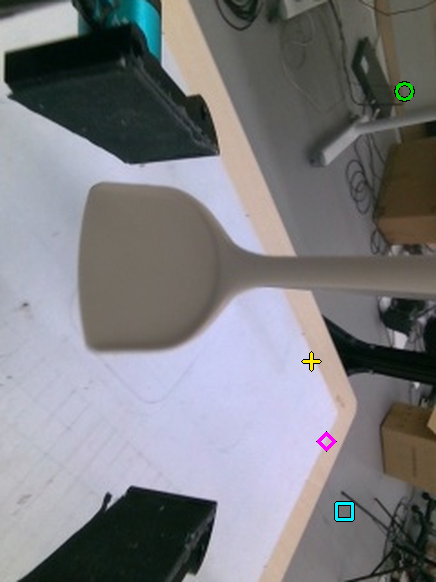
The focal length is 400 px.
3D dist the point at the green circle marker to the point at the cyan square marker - 2.23 m
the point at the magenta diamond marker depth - 0.66 m
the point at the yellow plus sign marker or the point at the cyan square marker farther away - the point at the cyan square marker
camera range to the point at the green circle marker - 1.60 m
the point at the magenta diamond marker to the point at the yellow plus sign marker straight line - 0.17 m
